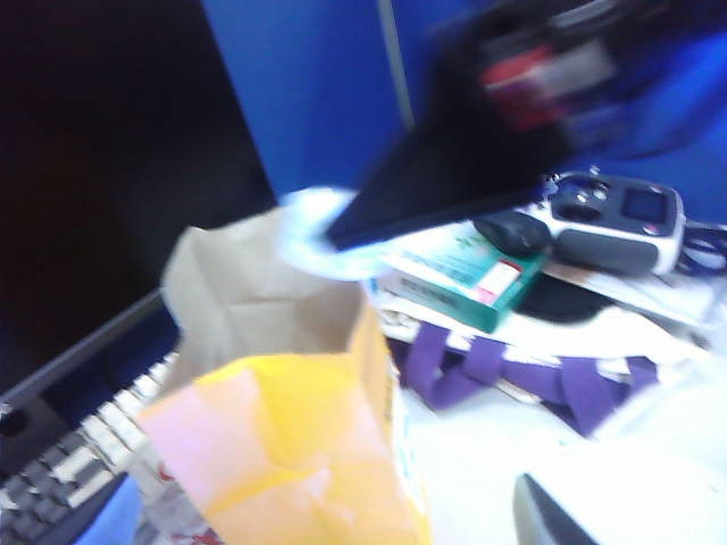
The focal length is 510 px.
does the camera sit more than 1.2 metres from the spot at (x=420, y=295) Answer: no
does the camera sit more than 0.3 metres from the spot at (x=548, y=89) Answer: no
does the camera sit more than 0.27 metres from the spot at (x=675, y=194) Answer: yes
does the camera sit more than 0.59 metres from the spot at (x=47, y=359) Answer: no
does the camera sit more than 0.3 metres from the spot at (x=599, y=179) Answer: yes
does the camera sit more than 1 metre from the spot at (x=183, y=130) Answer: no
